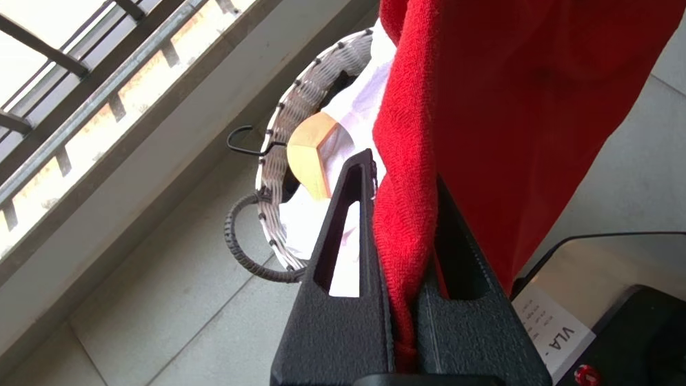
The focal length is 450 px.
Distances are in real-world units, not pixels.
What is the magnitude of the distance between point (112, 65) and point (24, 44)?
0.131 m

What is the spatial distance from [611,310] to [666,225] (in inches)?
13.14

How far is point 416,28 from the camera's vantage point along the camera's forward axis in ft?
0.279

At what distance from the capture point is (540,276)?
0.570 meters

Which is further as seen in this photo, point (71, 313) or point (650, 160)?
point (71, 313)

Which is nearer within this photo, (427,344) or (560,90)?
(427,344)

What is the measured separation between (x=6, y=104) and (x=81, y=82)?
11.8 cm

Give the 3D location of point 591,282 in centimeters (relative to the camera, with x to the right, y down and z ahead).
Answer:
(31.1, 11.3, 55.5)

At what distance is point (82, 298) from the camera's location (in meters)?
0.993

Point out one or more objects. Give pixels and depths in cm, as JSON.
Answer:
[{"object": "laundry basket", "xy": [291, 114], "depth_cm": 62.5}]

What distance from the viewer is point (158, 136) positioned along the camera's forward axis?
80.0 cm

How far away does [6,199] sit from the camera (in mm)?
756

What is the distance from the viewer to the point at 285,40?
0.873m

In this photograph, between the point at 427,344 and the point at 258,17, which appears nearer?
the point at 427,344

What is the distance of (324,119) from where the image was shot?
587 mm

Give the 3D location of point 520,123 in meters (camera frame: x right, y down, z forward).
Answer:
(0.056, -0.022, 0.139)

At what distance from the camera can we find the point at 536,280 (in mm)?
570

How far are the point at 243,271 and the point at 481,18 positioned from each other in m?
0.889
